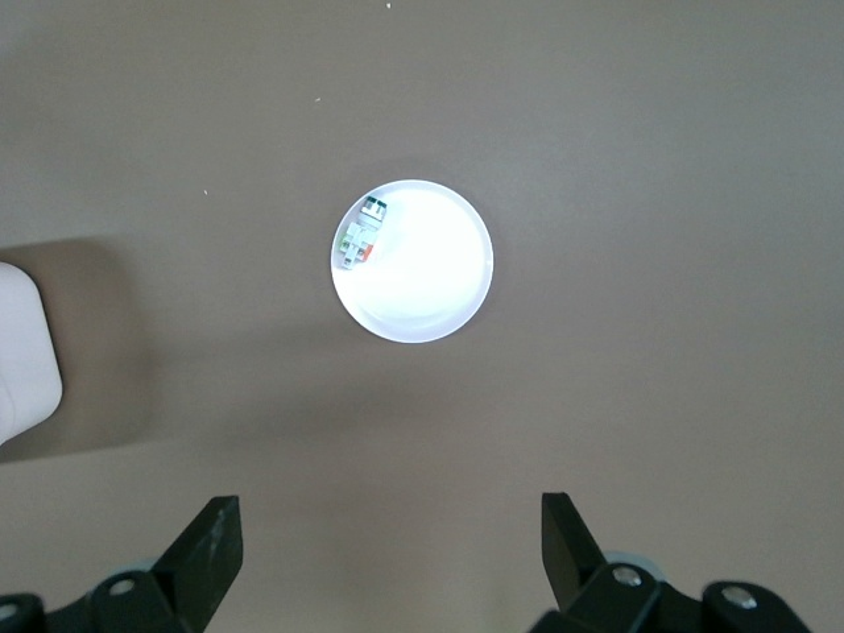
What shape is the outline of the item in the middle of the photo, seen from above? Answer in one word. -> Circle
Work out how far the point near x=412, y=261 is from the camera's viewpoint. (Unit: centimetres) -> 59.5
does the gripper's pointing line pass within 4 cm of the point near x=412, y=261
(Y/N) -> N.
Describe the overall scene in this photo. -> A white dish sits on a plain greyish-brown surface, with a small, mostly white object with green and orange-red parts near its left edge. Two black gripper fingers reach in from the bottom corners, and part of a white rounded object shows at the left edge.
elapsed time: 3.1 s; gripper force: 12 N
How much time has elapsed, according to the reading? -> The elapsed time is 3.1 s.
